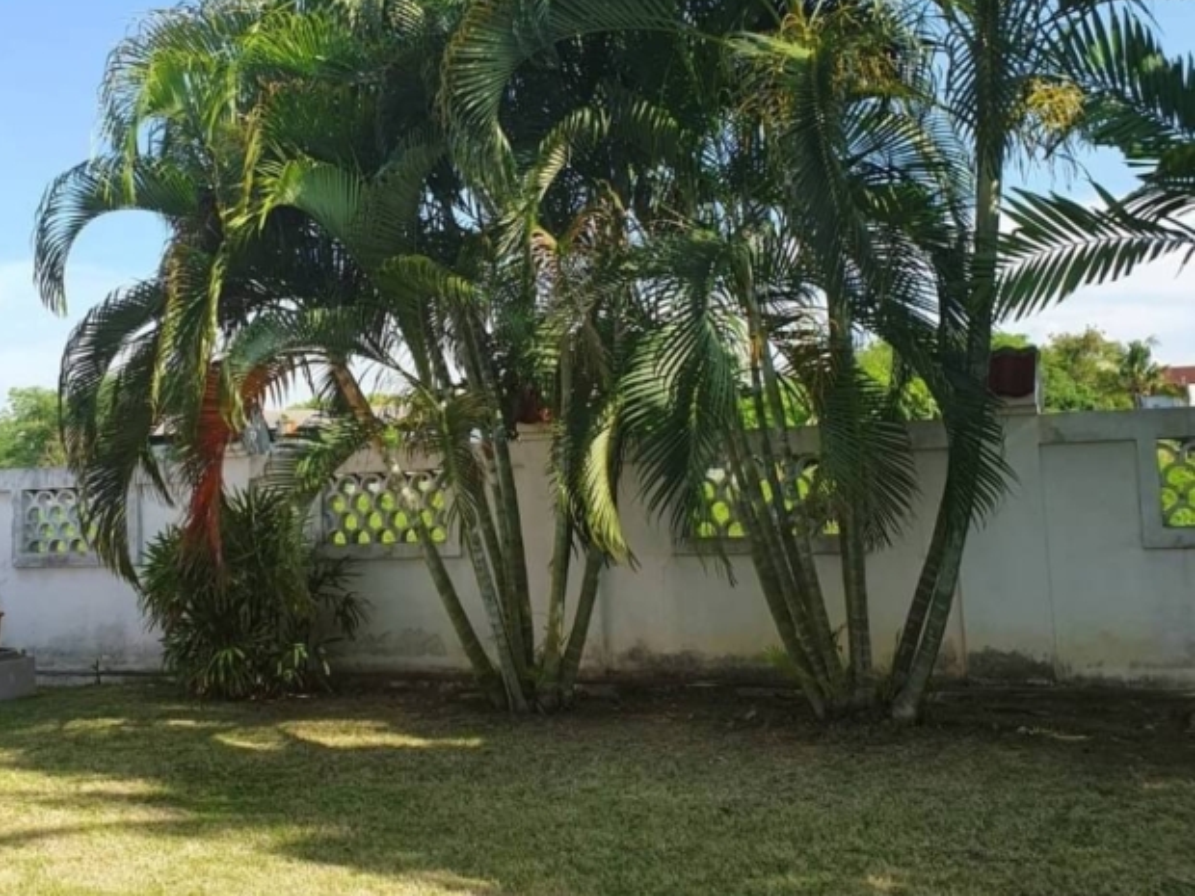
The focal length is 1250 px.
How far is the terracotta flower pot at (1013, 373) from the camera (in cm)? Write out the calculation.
Edges: (1011, 346), (1011, 400)
Physical span ≈ 30.7 cm
Apparent span = 400 − 346 = 54 px
Depth = focal length × physical span ÷ apparent span = 1250 × 30.7 ÷ 54 = 710.6 cm
